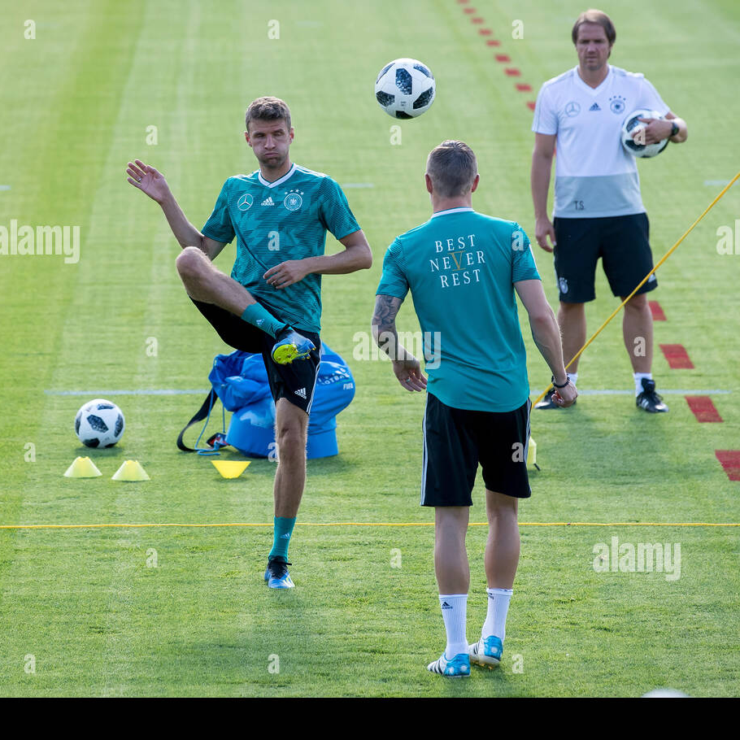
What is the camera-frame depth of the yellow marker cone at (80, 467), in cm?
1460.2
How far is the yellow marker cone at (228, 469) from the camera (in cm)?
1474.2
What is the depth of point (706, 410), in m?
16.734
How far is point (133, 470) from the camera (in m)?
14.484
